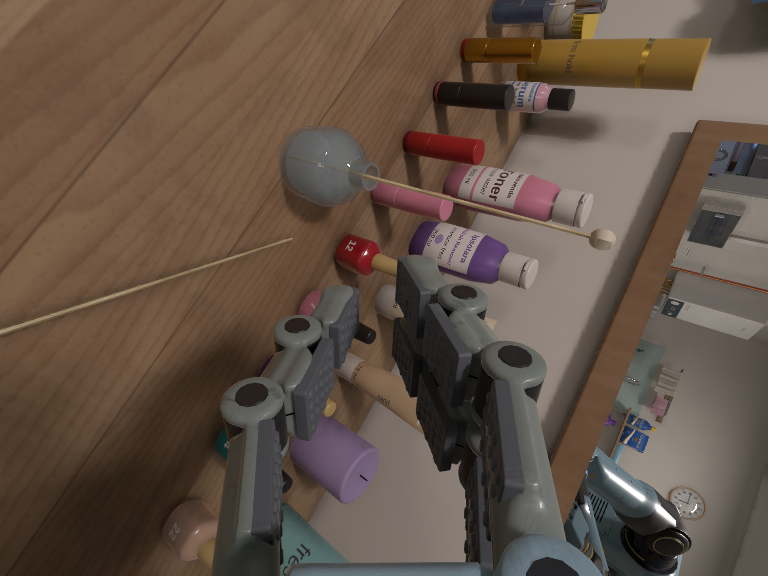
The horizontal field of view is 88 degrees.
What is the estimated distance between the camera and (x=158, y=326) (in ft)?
0.781

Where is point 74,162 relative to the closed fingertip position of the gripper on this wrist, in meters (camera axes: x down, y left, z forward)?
(-0.069, 0.139, 0.036)

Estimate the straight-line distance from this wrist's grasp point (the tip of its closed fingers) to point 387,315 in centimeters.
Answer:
26.7

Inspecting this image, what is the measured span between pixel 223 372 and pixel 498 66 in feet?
1.444

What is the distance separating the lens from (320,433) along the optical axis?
0.376 metres

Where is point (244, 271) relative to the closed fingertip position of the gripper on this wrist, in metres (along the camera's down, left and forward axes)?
(-0.023, 0.094, 0.129)

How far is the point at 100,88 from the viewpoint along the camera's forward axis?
18.0 cm

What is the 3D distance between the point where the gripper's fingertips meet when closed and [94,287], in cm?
15.9

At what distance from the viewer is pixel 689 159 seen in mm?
446

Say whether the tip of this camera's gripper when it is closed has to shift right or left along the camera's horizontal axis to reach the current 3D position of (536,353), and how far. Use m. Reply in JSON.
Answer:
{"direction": "right", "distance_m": 0.039}

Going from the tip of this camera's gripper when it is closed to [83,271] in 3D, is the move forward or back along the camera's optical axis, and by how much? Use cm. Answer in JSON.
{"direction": "forward", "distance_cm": 5.3}

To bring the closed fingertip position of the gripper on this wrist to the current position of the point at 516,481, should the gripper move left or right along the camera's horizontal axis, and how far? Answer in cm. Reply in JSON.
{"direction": "right", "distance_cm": 2.5}

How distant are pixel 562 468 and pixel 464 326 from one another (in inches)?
13.40

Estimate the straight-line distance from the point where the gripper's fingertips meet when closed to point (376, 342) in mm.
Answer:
305

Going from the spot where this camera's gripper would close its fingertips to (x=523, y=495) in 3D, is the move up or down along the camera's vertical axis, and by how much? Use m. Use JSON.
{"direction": "down", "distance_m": 0.023}

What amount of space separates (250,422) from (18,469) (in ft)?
0.670

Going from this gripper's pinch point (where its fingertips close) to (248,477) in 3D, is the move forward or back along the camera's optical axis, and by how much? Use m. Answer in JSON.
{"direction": "back", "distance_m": 0.067}

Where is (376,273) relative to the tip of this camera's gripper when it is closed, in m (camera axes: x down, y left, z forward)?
(-0.026, 0.005, 0.256)

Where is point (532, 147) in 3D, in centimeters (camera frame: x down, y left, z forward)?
(-20.0, -21.2, 56.4)

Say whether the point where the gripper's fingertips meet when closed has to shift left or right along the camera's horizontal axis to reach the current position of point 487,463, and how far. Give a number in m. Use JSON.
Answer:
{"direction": "right", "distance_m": 0.023}
